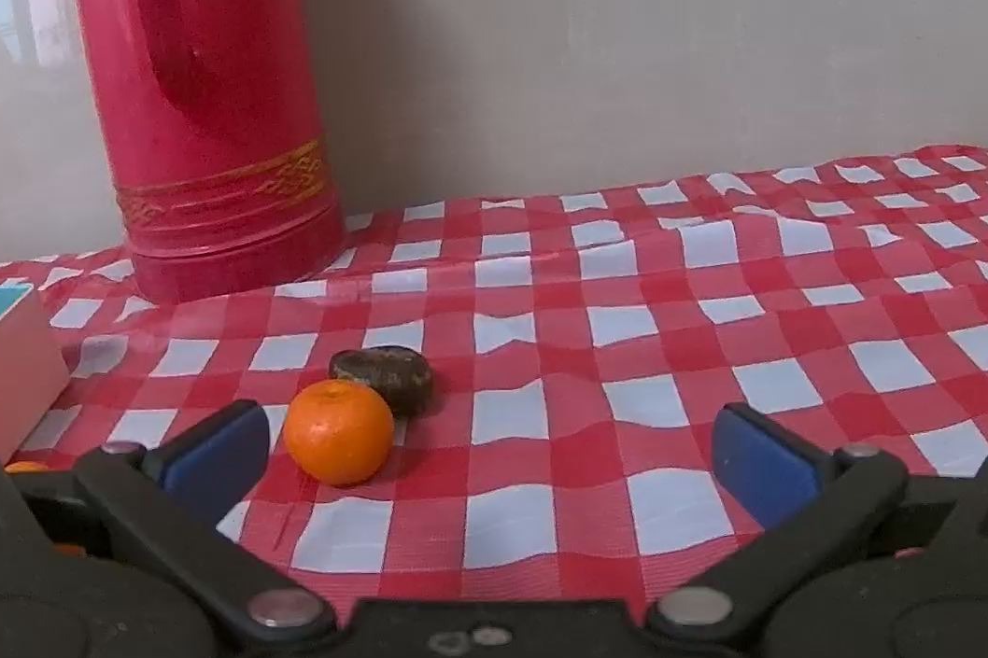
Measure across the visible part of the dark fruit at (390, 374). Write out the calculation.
Physical size ≈ 3.7 cm
Opposite edges: (351, 350), (430, 399)
Size in pixels = √((430 − 351)² + (399 − 350)²) = 93 px
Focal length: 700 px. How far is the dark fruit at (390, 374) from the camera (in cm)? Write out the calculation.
Depth = focal length × physical size / size in pixels = 700 × 3.7 / 93 = 27.8 cm
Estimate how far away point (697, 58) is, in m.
0.495
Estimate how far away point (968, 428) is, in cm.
21.4
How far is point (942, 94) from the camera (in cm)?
50.0
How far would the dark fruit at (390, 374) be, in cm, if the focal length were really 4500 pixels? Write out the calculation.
Depth = focal length × physical size / size in pixels = 4500 × 3.7 / 93 = 179.0 cm
